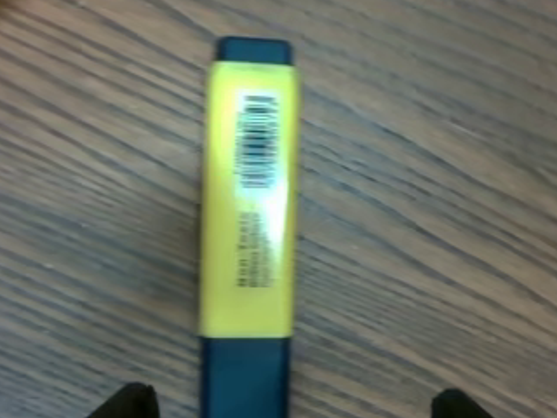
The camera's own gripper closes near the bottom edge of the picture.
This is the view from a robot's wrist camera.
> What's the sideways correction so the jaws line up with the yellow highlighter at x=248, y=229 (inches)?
For the yellow highlighter at x=248, y=229: 0.6in to the left.
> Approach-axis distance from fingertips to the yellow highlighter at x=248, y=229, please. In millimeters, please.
Looks like 63mm.
